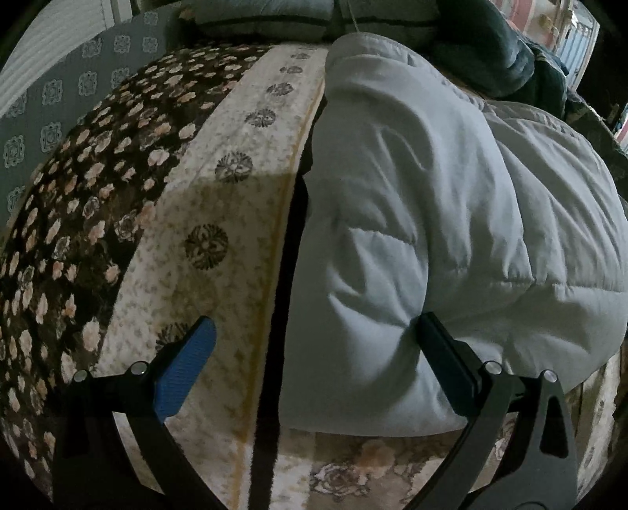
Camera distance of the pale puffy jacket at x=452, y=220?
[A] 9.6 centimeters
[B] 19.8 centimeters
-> [A] 9.6 centimeters
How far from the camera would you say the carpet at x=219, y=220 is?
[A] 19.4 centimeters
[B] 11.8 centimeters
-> [A] 19.4 centimeters
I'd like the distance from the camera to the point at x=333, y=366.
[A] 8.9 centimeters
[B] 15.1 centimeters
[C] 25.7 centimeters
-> [A] 8.9 centimeters
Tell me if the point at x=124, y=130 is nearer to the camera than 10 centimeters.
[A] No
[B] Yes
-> [A] No
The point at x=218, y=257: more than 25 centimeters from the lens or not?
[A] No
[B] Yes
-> [A] No
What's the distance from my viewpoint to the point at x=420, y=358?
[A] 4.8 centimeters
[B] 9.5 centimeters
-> [B] 9.5 centimeters
